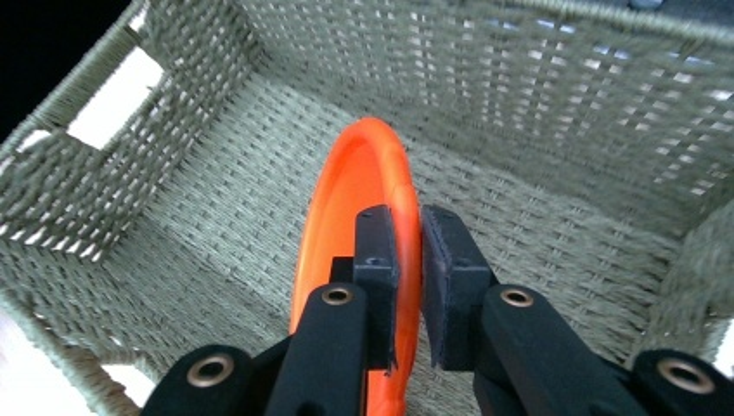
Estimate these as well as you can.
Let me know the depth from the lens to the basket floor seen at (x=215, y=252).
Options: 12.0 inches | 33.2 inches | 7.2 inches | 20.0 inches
12.0 inches

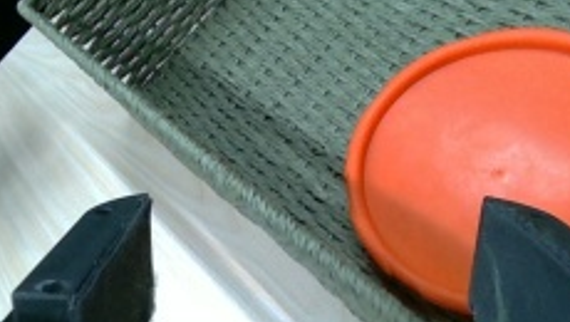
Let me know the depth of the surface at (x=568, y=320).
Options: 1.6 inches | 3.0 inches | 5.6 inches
3.0 inches

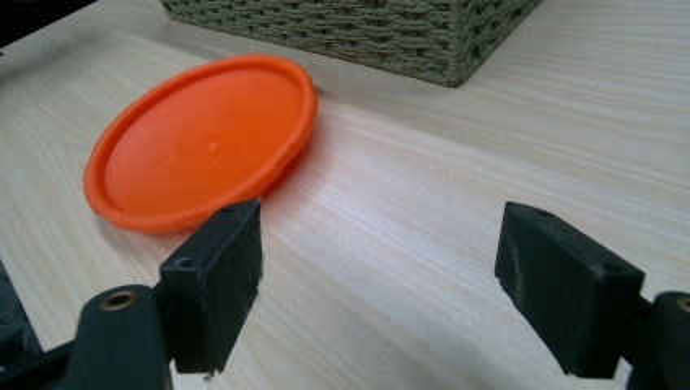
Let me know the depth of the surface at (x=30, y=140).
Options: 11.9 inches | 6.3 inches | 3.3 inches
11.9 inches

